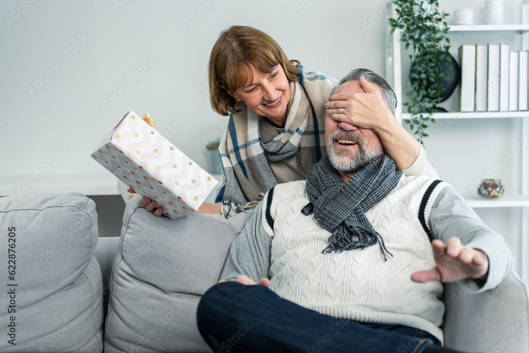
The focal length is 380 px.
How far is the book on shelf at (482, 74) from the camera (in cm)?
208.0
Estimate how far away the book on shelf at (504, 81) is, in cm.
206.2
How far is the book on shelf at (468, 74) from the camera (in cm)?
210.5
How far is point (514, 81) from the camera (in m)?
2.080
